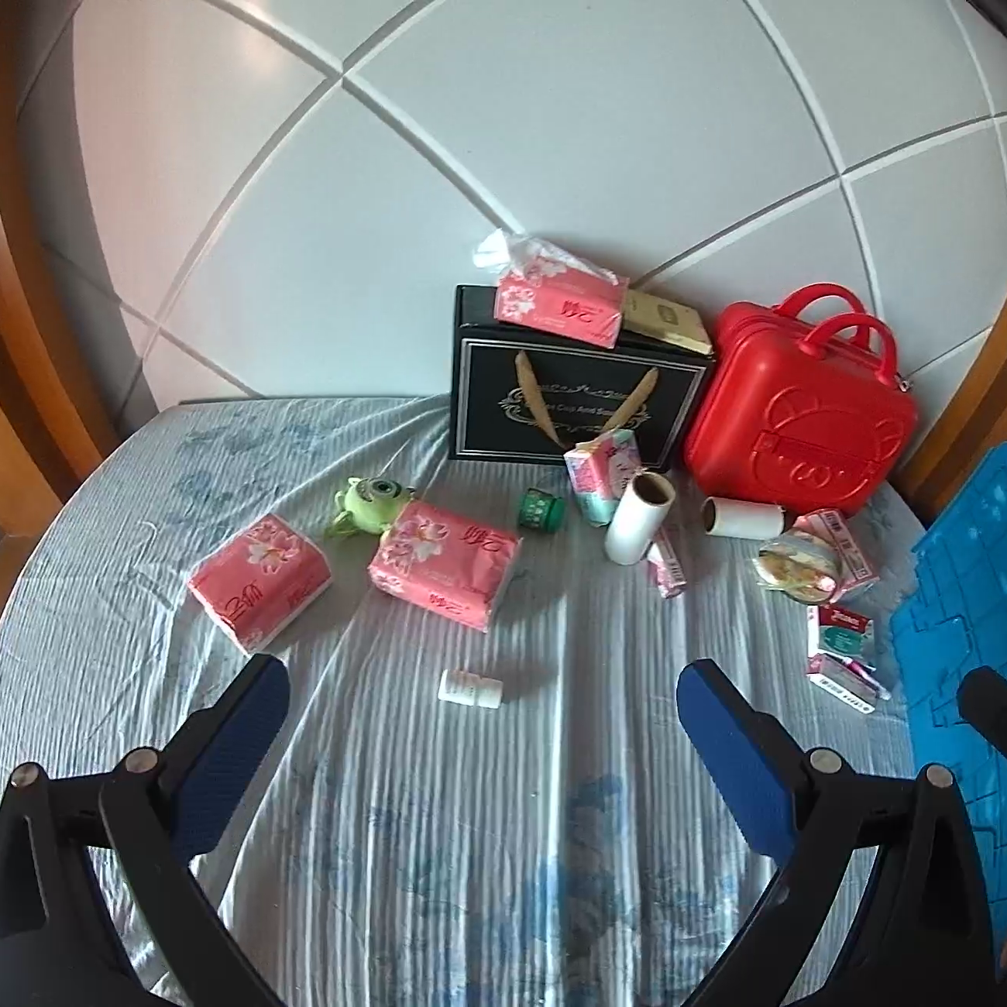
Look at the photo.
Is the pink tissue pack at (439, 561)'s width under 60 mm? Nope
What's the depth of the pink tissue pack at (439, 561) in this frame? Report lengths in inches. About 16.5 in
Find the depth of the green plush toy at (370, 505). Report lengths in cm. About 45.6 cm
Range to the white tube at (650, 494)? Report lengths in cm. About 44.7 cm
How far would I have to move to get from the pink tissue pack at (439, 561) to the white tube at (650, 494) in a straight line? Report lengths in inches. About 8.4 in
